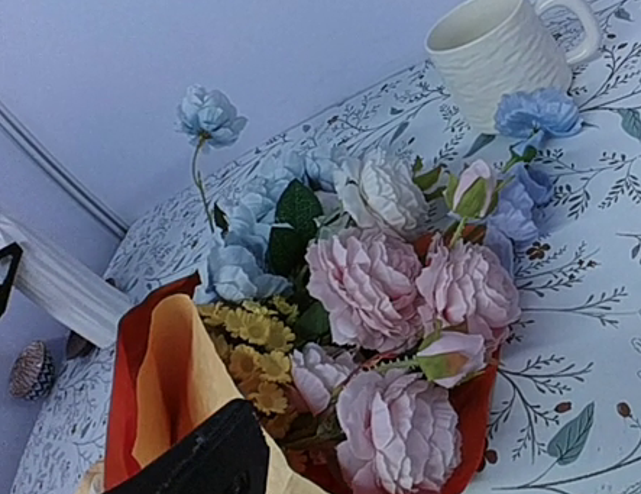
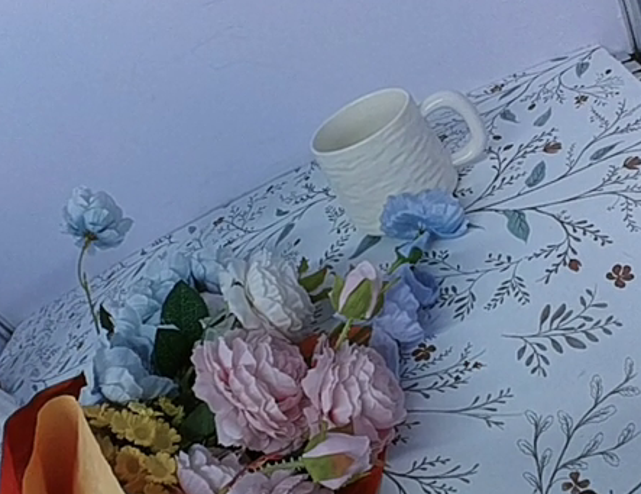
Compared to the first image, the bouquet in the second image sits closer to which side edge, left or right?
left
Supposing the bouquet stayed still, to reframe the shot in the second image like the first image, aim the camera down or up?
down
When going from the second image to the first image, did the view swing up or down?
down
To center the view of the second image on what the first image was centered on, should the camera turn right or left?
left
